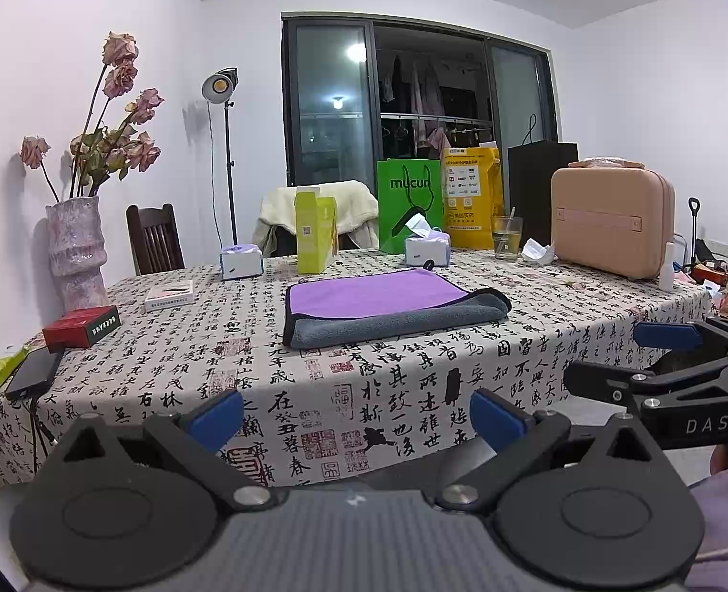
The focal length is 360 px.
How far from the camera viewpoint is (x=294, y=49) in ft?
6.716

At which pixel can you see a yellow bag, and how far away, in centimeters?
(472, 194), 98.4 centimeters

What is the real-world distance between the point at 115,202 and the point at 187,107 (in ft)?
3.849

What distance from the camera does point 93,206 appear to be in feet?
1.793

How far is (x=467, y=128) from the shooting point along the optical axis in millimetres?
3310

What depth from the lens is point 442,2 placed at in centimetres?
207.6

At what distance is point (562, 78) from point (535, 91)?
1.147 feet

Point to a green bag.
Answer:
[410,201]

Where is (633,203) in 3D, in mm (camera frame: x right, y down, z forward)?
(541, -187, 545)

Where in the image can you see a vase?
(76,254)

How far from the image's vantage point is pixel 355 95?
227.7 cm

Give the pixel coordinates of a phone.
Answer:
(33,373)

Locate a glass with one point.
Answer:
(507,237)

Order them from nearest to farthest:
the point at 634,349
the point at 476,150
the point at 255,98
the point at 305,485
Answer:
the point at 305,485 → the point at 634,349 → the point at 476,150 → the point at 255,98

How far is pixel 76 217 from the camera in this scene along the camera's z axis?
506 mm

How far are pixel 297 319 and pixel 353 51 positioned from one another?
8.249 ft

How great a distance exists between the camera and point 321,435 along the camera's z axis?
1.119 ft

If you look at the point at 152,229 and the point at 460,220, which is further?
the point at 152,229

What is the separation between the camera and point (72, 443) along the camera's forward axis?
2.38 inches

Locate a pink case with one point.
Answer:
(612, 225)

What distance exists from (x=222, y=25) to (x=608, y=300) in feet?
8.706

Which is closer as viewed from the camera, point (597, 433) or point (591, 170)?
point (597, 433)

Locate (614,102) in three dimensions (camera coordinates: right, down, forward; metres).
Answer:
(2.442, -1.887, 2.435)
